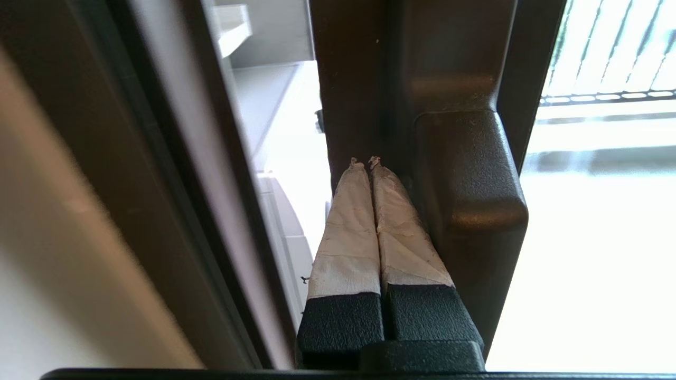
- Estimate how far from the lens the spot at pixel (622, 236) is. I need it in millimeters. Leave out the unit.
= 1424
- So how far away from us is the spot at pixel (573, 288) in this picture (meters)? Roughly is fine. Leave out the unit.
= 1.27
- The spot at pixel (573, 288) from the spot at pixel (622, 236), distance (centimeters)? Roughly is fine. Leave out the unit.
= 39
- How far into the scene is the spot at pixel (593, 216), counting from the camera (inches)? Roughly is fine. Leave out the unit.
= 60
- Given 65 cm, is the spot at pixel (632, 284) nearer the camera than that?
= no
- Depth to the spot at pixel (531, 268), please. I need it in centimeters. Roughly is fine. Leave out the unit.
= 135
